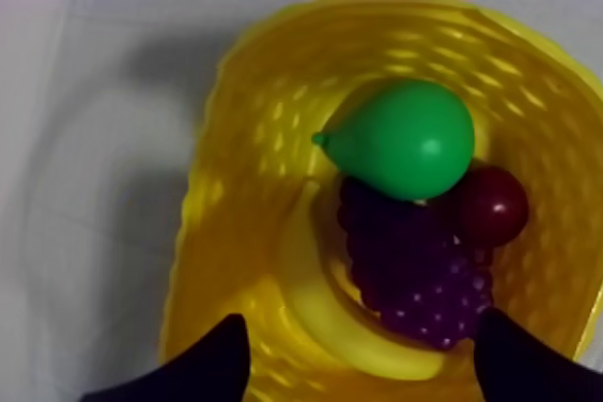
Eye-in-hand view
> Suppose a light puff of air blows the small red fruit @ (493, 205) slightly toward the camera's right. Do the small red fruit @ (493, 205) and the banana end up further apart or closer together?
Further apart.
> If you stood beside the camera facing the same way as the lens, which side is the pear on, left or right?
Right.
> Keeping the banana visible while masking the small red fruit @ (493, 205), from which side of the image should a card slide in: right or left?
Right.
> Which side should I shove the pear from, right or left, so it slides out of the frame across the closer side edge?
Left.
